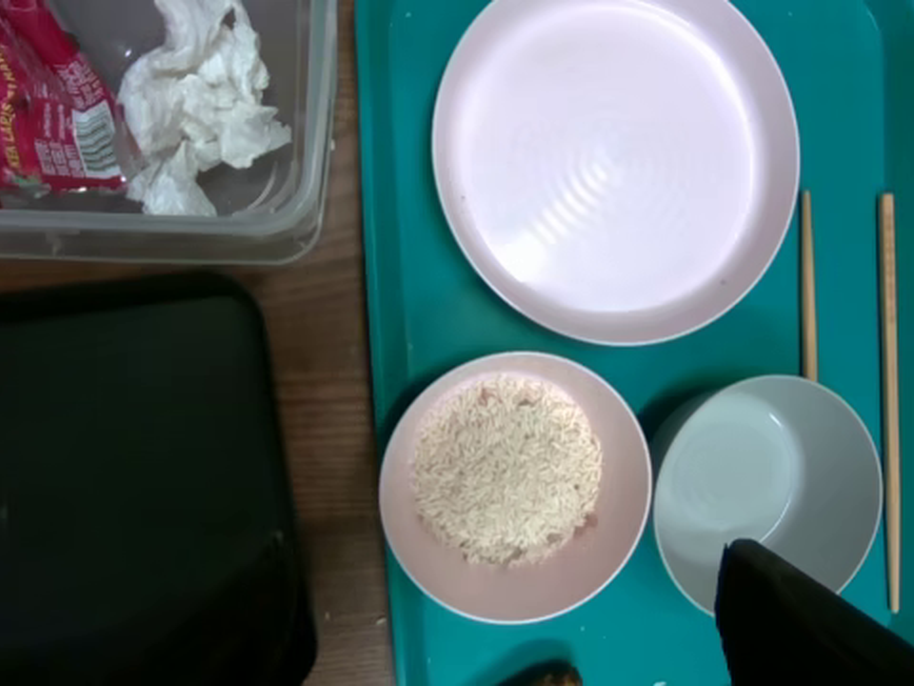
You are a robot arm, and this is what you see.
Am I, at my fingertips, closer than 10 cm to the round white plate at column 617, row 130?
No

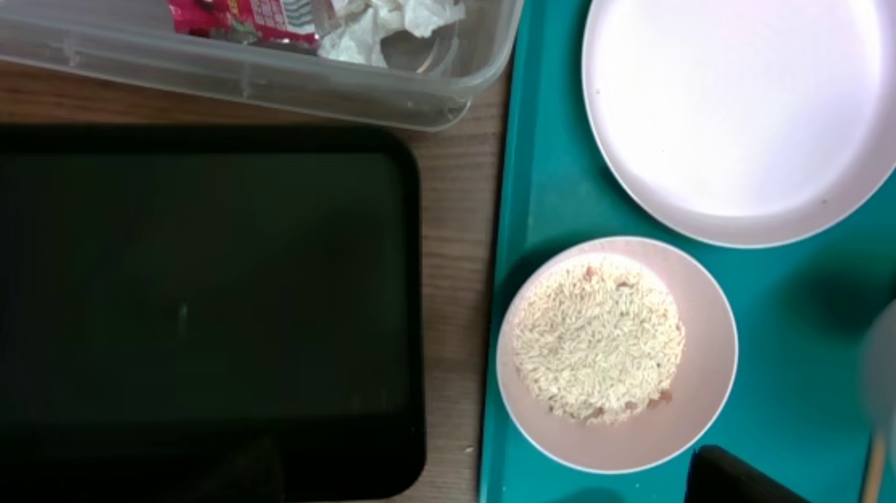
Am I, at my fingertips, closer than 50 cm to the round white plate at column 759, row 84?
Yes

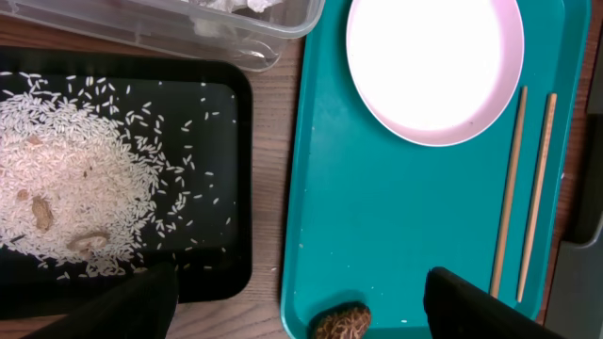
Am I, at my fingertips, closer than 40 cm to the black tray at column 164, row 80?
Yes

